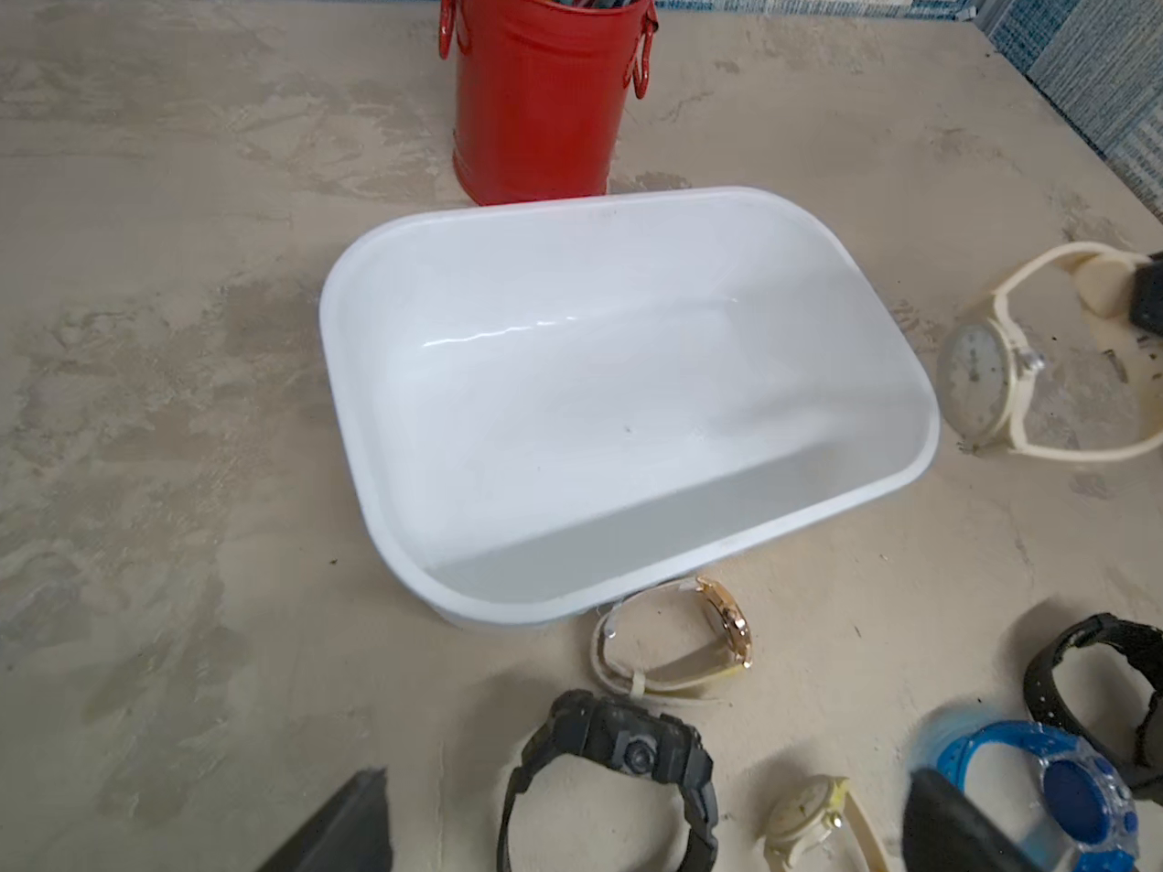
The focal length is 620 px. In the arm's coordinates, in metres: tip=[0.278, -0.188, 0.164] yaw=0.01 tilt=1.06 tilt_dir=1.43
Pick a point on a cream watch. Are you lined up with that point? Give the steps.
Cream watch: at (683, 678)
Where the gripper would land if lowered vertically: (542, 836)
Offset right in the picture ≈ 0.053 m
Offset up in the picture ≈ 0.052 m
Picture right, in the arm's axes = (cos(yaw), sin(yaw)) = (cos(0.01), sin(0.01)) = (1.000, 0.010)
Picture up, in the arm's axes = (-sin(yaw), cos(yaw)) = (-0.010, 1.000)
Move = offset right · picture right + offset up · picture up = 0.053 · (1.000, 0.010) + 0.052 · (-0.010, 1.000) = (0.052, 0.053) m
Target = tip + move = (0.278, -0.188) + (0.052, 0.053) = (0.330, -0.135) m
Length of the move = √(0.052² + 0.053²) = 0.074 m
Lined up (within 0.02 m)? 0.074 ≥ 0.02, so no
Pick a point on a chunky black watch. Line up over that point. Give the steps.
Chunky black watch: at (597, 727)
Where the gripper would land if lowered vertically: (542, 836)
Offset right in the picture ≈ 0.009 m
Offset up in the picture ≈ 0.026 m
Picture right, in the arm's axes = (cos(yaw), sin(yaw)) = (cos(0.01), sin(0.01)) = (1.000, 0.010)
Picture up, in the arm's axes = (-sin(yaw), cos(yaw)) = (-0.010, 1.000)
Move = offset right · picture right + offset up · picture up = 0.009 · (1.000, 0.010) + 0.026 · (-0.010, 1.000) = (0.009, 0.026) m
Target = tip + move = (0.278, -0.188) + (0.009, 0.026) = (0.287, -0.162) m
Length of the move = √(0.009² + 0.026²) = 0.028 m
Lined up before moving (within 0.02 m)? 0.028 ≥ 0.02, so no
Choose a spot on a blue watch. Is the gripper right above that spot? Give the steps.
Blue watch: at (1085, 792)
Where the gripper would land if lowered vertically: (542, 836)
Offset right in the picture ≈ 0.214 m
Offset up in the picture ≈ 0.014 m
Picture right, in the arm's axes = (cos(yaw), sin(yaw)) = (cos(0.01), sin(0.01)) = (1.000, 0.010)
Picture up, in the arm's axes = (-sin(yaw), cos(yaw)) = (-0.010, 1.000)
Move = offset right · picture right + offset up · picture up = 0.214 · (1.000, 0.010) + 0.014 · (-0.010, 1.000) = (0.214, 0.016) m
Target = tip + move = (0.278, -0.188) + (0.214, 0.016) = (0.492, -0.172) m
Length of the move = √(0.214² + 0.016²) = 0.215 m
Lined up (within 0.02 m)? 0.215 ≥ 0.02, so no
